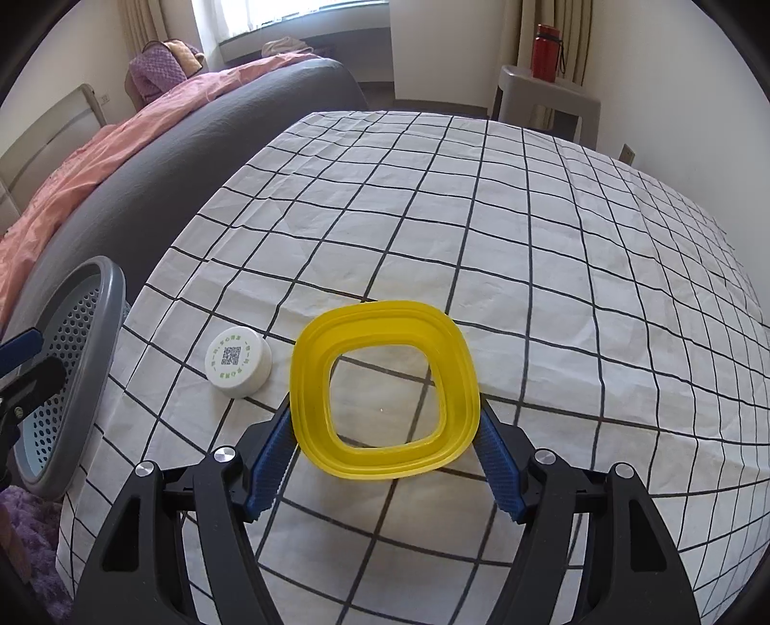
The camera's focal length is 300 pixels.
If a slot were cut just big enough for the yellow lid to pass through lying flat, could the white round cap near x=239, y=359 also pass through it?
Yes.

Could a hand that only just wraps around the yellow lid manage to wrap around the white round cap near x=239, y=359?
Yes.

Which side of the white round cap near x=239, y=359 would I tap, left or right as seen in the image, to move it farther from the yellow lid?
Right.

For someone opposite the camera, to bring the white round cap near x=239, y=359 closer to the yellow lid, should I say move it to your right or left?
Left.

